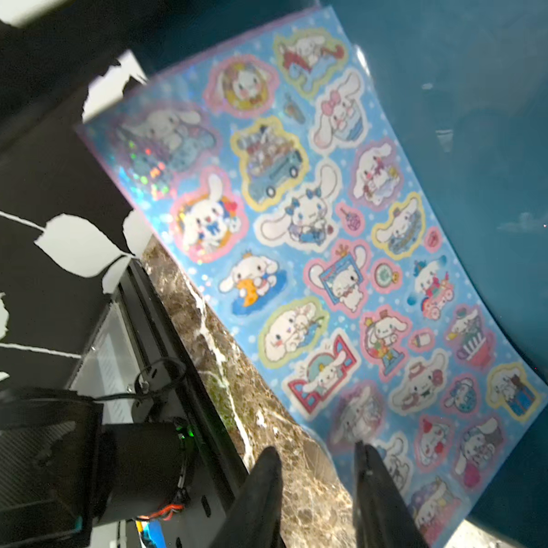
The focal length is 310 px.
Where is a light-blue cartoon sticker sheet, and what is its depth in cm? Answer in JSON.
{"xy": [252, 153], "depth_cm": 9.2}
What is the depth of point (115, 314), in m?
0.44
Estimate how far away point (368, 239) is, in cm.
10.8
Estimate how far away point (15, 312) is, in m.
0.41
